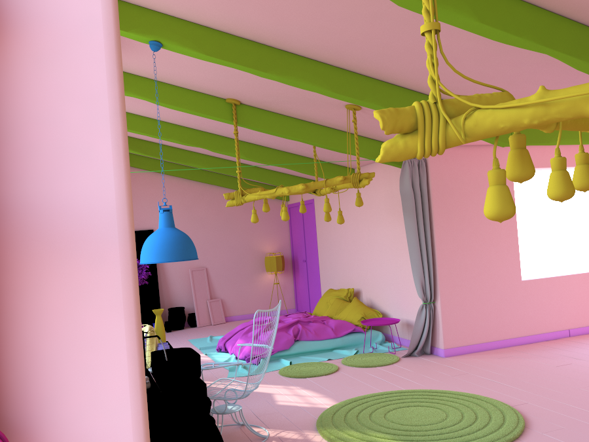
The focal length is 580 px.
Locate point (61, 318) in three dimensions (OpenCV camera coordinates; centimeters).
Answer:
(-32, 13, 79)

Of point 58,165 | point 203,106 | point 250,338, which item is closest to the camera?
point 58,165

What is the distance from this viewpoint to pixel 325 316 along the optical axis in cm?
988

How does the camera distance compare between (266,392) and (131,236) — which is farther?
(266,392)

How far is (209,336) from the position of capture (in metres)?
11.0

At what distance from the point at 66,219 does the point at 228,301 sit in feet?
41.2

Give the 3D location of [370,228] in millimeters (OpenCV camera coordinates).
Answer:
(1291, 123, 9853)

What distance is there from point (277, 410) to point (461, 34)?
409 centimetres

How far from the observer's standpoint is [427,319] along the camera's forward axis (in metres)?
8.11

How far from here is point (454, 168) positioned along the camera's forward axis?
8226 mm

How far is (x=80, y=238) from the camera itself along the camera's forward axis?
806 mm

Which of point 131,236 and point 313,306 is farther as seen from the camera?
point 313,306

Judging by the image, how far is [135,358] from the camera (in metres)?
0.83

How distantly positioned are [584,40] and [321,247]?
8.08 meters

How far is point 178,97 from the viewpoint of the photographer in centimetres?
729

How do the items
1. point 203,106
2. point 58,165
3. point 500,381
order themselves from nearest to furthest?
1. point 58,165
2. point 500,381
3. point 203,106

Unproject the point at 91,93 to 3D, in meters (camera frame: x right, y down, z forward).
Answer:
(-0.29, -0.18, 0.82)

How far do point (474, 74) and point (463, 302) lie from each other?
378cm

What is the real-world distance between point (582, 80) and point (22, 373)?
5479 millimetres

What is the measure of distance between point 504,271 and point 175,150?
6.27m

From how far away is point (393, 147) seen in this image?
80.3 inches

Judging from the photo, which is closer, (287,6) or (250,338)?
(287,6)

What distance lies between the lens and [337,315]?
9.85 m
